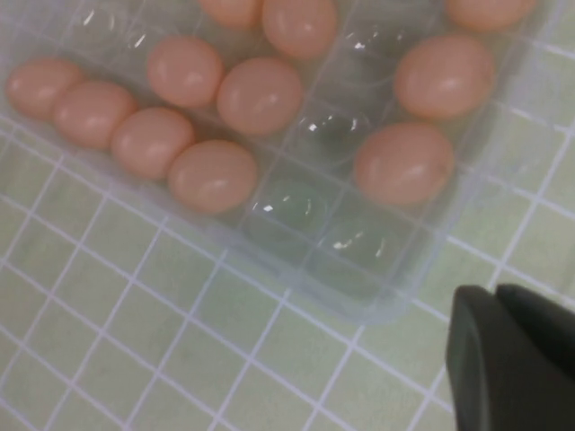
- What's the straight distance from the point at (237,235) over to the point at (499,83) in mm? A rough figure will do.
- 180mm
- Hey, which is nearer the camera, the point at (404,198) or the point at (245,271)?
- The point at (404,198)
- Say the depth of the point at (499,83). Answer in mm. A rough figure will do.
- 316mm
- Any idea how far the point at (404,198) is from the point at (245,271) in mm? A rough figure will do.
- 111mm
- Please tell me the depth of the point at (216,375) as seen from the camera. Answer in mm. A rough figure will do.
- 338mm
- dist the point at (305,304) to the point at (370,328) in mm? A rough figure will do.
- 41mm
